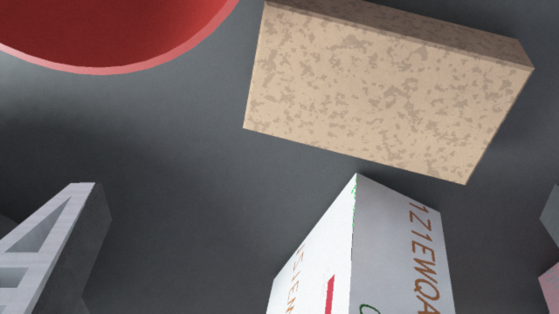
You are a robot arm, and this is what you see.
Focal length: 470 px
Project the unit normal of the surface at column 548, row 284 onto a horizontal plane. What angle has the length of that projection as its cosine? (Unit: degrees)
0
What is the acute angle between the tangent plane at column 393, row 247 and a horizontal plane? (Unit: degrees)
90
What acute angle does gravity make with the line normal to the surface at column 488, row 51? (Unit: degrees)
90
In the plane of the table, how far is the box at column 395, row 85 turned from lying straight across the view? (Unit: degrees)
11
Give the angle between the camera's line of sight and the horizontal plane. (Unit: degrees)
52
